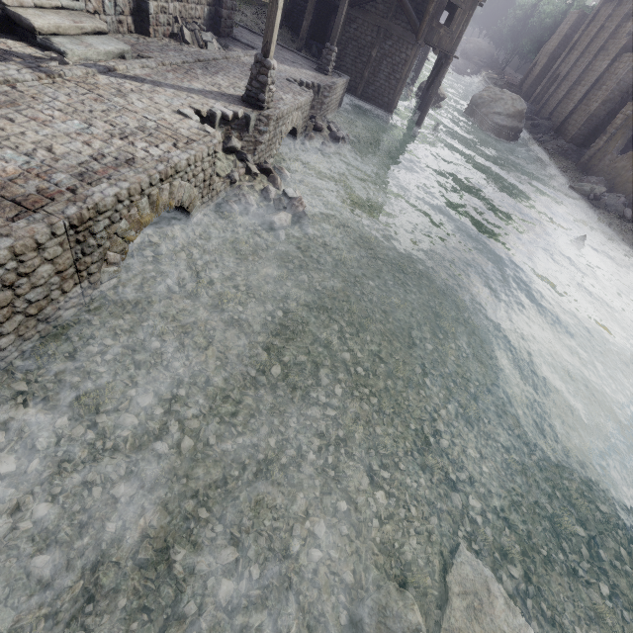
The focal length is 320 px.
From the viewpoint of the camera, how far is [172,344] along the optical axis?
567 centimetres

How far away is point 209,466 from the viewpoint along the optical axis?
4.71m

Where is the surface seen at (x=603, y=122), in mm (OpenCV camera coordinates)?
(28823, -19496, 31750)

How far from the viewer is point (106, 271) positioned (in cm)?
555

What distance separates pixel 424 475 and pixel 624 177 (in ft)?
108

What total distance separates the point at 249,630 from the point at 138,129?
8808mm

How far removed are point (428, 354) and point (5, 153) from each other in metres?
9.15

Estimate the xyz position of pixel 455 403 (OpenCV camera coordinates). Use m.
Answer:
(3.30, 2.05, 7.51)

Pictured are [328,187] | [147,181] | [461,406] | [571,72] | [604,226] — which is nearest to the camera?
[147,181]

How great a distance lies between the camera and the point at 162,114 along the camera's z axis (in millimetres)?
7570

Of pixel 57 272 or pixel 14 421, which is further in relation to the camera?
pixel 57 272

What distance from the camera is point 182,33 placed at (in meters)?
12.1

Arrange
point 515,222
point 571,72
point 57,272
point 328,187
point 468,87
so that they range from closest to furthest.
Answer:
point 57,272 < point 328,187 < point 515,222 < point 571,72 < point 468,87

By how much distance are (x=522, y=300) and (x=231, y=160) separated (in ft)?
38.1

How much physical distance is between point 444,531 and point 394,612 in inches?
72.3

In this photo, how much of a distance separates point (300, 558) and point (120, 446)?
2.96 m

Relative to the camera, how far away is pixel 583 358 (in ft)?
35.2

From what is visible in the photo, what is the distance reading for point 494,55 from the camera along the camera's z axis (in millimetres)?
68562

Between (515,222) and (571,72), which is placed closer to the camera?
(515,222)

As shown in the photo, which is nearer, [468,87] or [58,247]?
[58,247]

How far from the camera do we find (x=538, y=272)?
48.2 ft

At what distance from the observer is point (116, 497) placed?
4.07m

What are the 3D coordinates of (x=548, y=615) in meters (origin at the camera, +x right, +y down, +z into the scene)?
(3.78, 4.88, 5.16)
